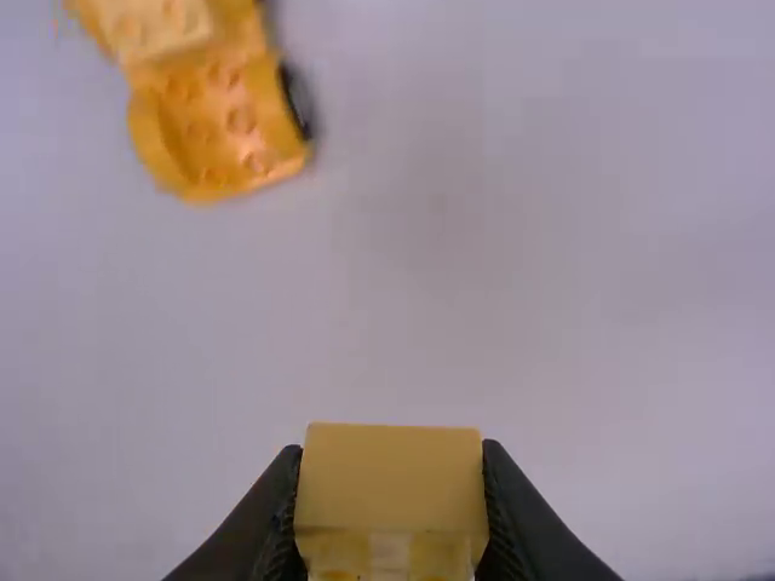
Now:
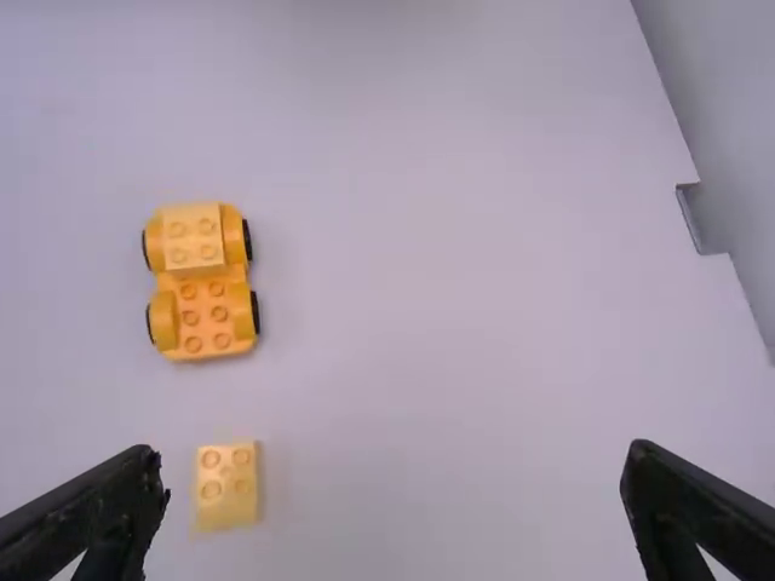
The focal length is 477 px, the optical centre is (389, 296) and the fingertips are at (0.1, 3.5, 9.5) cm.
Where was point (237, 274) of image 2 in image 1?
[249, 38]
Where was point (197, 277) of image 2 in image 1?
[186, 58]
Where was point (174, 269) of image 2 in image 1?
[136, 58]
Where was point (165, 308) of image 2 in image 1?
[151, 131]
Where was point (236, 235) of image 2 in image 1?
out of view
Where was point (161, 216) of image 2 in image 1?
out of view
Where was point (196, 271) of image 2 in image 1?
[175, 53]
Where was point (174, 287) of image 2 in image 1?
[155, 82]
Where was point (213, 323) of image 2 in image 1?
[236, 139]
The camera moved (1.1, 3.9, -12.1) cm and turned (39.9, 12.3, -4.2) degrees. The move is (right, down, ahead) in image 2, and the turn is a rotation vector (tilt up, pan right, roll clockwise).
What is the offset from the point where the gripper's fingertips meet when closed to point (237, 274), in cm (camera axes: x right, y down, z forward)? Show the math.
Same point in image 1: (249, 38)
Lens distortion: small
Corrected for the turn = (249, 38) rotated by (-39.9, -12.3, 4.2) degrees = (156, 375)
Disparity in y = 375 - 274 = 101 px
Pixels from centre = 375 - 296 = 79 px
Depth = (focal length * move down - pixels from centre * move ahead) / disparity = (477 * 3.9 - 79 * (-12.1)) / 101 = (1860.3 - (-955.9)) / 101 = 2816.2 / 101 = 27.9 cm
Right of the camera = (x - centre x) * depth / focal length = (237 - 389) * 27.9 / 477 = -8.9 cm
Down from the camera = (y - centre y) * depth / focal length = (274 - 296) * 27.9 / 477 = -1.3 cm
Offset = (right, down, depth) - fingertips = (-8.9, -1.3, 27.9) - (0.1, 3.5, 9.5) = (-9.0, -4.8, 18.4) cm
Would closing now pinch that exact spot? no
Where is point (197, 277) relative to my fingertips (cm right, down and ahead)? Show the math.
Same point in image 1: (186, 58)
Lens distortion: small
Corrected for the turn = (186, 58) rotated by (-39.9, -12.3, 4.2) degrees = (83, 386)
Disparity in x = 83 - 197 = -114 px
Pixels from centre = 83 - 389 = -306 px
Depth = (focal length * move right - pixels from centre * move ahead) / disparity = (477 * 1.1 - (-306) * (-12.1)) / (-114) = (524.7 - 3702.6) / (-114) = -3177.9 / (-114) = 27.9 cm
Right of the camera = (x - centre x) * depth / focal length = (197 - 389) * 27.9 / 477 = -11.2 cm
Down from the camera = (y - centre y) * depth / focal length = (277 - 296) * 27.9 / 477 = -1.1 cm
Offset = (right, down, depth) - fingertips = (-11.2, -1.1, 27.9) - (0.1, 3.5, 9.5) = (-11.3, -4.6, 18.4) cm
Would closing now pinch that exact spot? no
